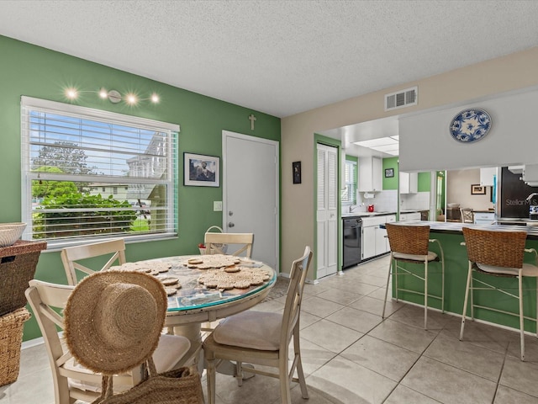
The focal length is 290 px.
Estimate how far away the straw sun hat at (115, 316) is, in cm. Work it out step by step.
Opposite edges: (113, 270), (113, 375)
Real size ≈ 28.6 cm
Size in pixels = 375 - 270 = 105 px
Distance from the camera = focal length · real size / size in pixels = 290 · 28.6 / 105 = 79.0 cm
